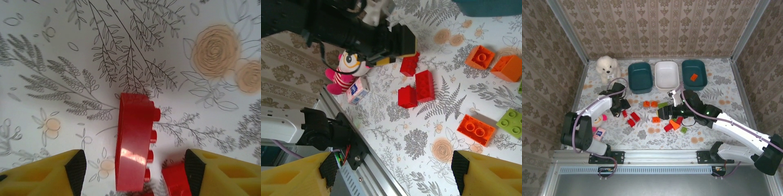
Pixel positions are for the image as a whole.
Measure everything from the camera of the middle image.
left or right to line up w/ the doll at (349,67)? left
Determine the left-right offset of the pink box at (358,89) from the fingertips. left 10.0 centimeters
How far in front of the tool tip does the pink box at (358,89) sit along the tool axis, ignoring sideways offset? 36.8 centimeters
what's the forward distance to the doll at (349,67) from the fingertips along the tool axis 38.9 centimeters
